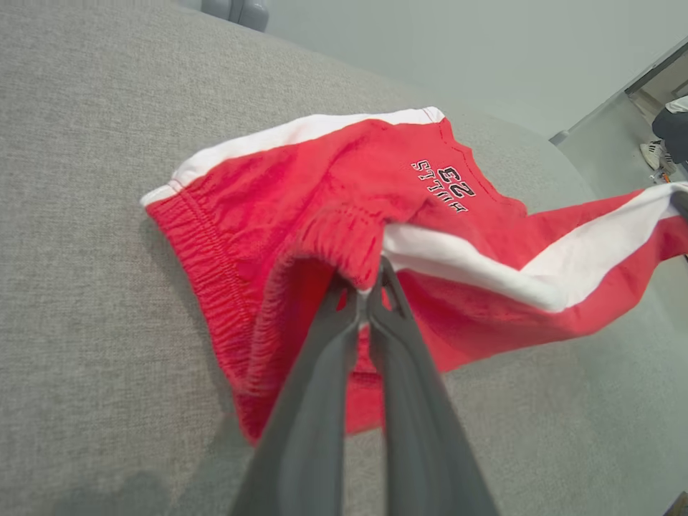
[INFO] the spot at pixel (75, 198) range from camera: 0.157m
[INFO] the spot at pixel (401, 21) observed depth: 0.631m
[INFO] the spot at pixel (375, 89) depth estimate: 0.347m
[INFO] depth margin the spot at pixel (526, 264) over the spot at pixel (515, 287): 0.052m
